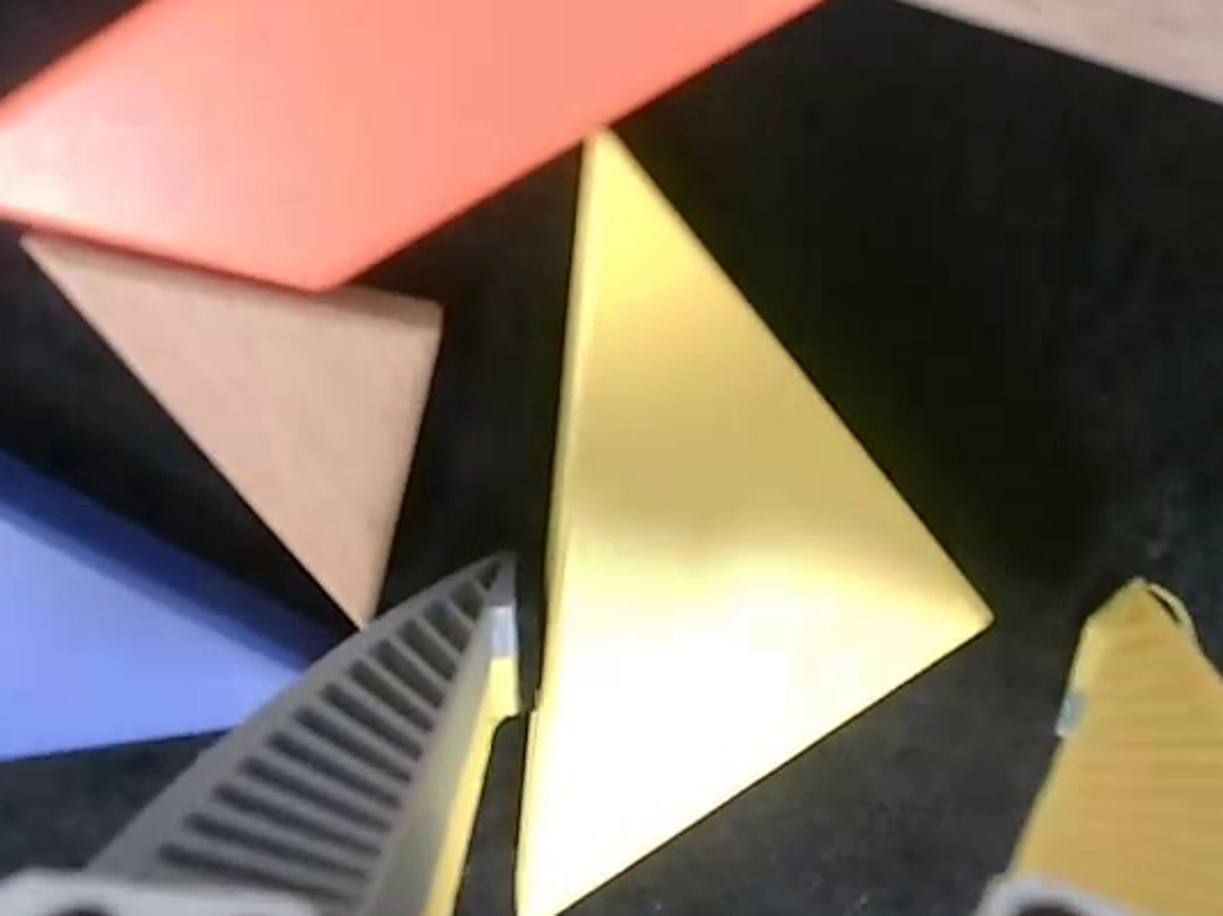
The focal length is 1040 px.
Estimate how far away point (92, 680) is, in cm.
11.5
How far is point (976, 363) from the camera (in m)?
0.11
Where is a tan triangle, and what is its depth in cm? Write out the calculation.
Position in the image: (269, 398)
Endpoints: (189, 434), (356, 287)
Apparent span = sqrt((356 - 189)^2 + (434 - 287)^2) = 222 px
Actual span ≈ 2.2 cm
Depth = focal length * actual span / apparent span = 1040 * 2.2 / 222 = 10.3 cm
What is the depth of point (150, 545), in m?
0.12
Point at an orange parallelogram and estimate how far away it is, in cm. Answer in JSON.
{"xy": [372, 76], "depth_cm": 9.0}
